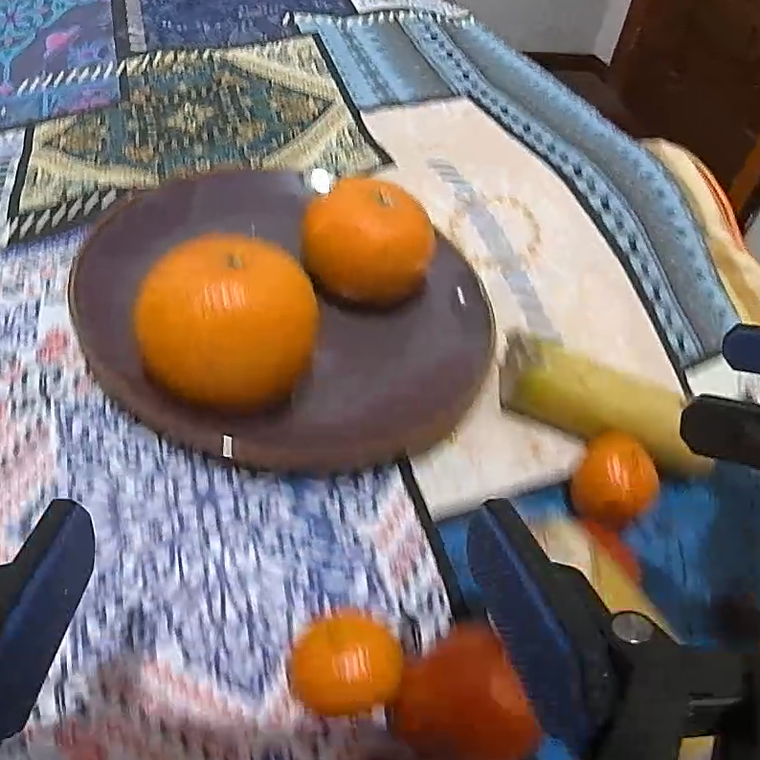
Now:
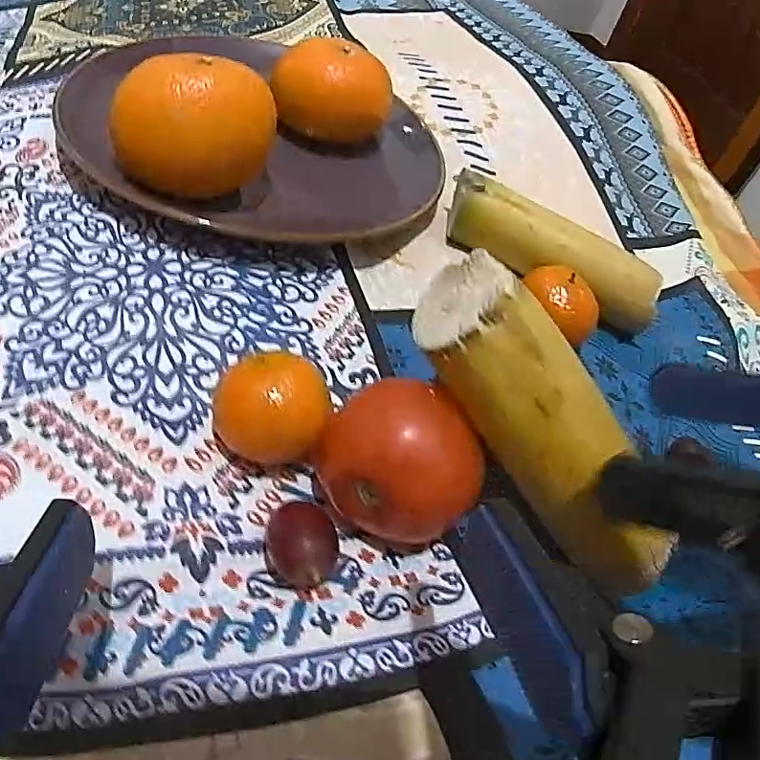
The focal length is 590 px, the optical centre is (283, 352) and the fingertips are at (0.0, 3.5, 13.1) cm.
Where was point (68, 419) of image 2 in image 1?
[144, 686]
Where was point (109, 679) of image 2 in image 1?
out of view
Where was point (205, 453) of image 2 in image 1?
[282, 709]
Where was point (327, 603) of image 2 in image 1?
out of view
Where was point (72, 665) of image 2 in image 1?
out of view
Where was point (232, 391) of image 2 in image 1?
[307, 662]
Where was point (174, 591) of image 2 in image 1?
out of view
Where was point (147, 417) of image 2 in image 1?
[222, 678]
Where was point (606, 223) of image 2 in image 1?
[658, 352]
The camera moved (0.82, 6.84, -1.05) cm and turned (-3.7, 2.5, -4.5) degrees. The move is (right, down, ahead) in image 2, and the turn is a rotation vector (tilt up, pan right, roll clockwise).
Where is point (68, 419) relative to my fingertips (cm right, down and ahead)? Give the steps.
In image 1: (144, 686)
Lens distortion: too large to triangulate
Depth by eye ≈ 16.9 cm
Right of the camera ≈ -6.5 cm
Down from the camera ≈ 2.0 cm
Offset = (right, down, depth) − fingertips = (-6.5, 2.0, 16.9) − (0.0, 3.5, 13.1) = (-6.5, -1.5, 3.8) cm
Between the fingers? no
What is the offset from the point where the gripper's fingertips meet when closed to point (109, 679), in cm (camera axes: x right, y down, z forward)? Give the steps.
In image 1: out of view, so can't triangulate
Depth by eye ≈ 12.1 cm
Right of the camera ≈ -4.2 cm
Down from the camera ≈ 7.8 cm
Offset = (right, down, depth) − fingertips = (-4.2, 7.8, 12.1) − (0.0, 3.5, 13.1) = (-4.2, 4.3, -1.0) cm
Between the fingers? no
